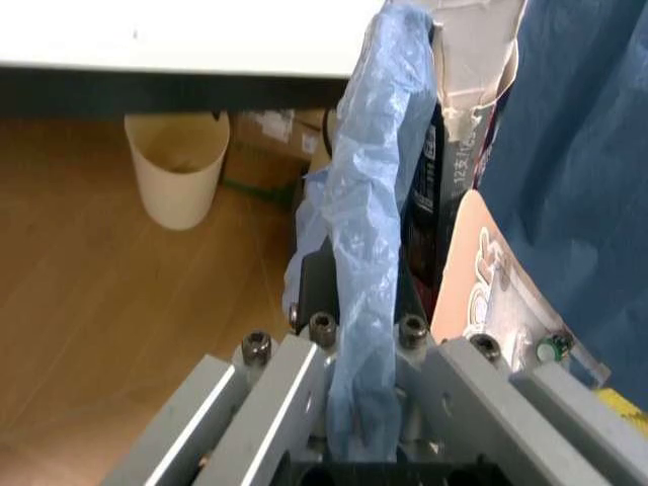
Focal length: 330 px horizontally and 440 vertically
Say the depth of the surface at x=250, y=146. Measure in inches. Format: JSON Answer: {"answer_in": 34.3}
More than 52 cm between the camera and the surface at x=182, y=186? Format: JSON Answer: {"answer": true}
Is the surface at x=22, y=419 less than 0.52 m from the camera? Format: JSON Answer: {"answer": false}
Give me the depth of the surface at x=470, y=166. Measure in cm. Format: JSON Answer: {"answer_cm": 11.4}
